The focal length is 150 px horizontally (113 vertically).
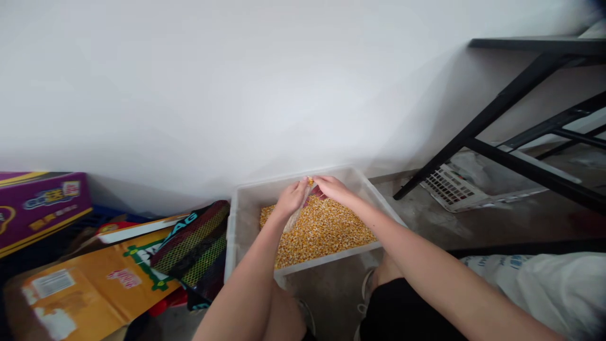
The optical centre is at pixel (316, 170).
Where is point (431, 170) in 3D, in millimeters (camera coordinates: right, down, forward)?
(444, 0, 576)

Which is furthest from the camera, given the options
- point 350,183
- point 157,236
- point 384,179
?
point 384,179

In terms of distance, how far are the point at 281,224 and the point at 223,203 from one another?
0.41 metres

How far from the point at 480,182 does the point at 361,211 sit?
718 mm

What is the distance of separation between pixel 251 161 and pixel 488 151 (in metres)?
0.69

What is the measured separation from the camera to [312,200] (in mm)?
742

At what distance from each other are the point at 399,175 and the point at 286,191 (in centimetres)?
80.6

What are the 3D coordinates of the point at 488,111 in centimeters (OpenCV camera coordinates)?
(40.9, -18.6, 35.5)

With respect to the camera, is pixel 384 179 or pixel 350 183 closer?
pixel 350 183

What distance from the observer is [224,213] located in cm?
56.3

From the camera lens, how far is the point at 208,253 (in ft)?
1.48

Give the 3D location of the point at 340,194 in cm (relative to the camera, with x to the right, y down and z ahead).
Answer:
(5.3, 6.8, 31.9)

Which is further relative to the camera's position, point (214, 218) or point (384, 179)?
point (384, 179)

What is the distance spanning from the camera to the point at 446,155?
0.49m

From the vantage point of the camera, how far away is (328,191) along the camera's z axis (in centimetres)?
33.3

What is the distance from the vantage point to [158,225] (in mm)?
443

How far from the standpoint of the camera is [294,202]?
32.5 centimetres

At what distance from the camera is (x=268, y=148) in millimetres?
497

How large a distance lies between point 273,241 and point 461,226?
950 millimetres

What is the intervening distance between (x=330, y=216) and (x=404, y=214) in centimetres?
41.2

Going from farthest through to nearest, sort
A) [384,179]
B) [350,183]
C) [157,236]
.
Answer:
[384,179] → [350,183] → [157,236]

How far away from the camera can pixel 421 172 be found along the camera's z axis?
593 millimetres

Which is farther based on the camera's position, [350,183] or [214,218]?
[350,183]
